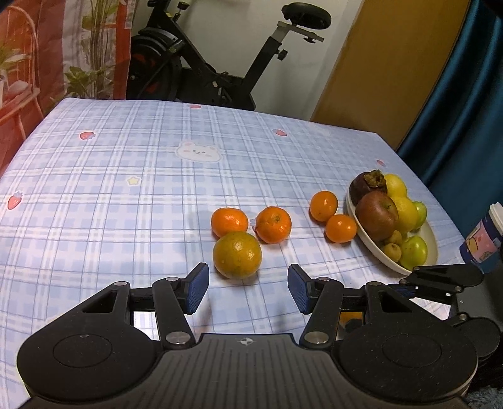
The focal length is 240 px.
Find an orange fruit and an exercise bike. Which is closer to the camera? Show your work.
Orange fruit: pixel (273, 222), depth ≈ 23.3 cm
Exercise bike: pixel (157, 74), depth ≈ 96.9 cm
Depths: 23.3 < 96.9
Closer to the camera: orange fruit
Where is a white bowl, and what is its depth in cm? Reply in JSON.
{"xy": [425, 232], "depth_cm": 33.1}
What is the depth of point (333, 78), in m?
0.597
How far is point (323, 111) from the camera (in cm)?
67.5
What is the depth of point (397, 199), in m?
0.293
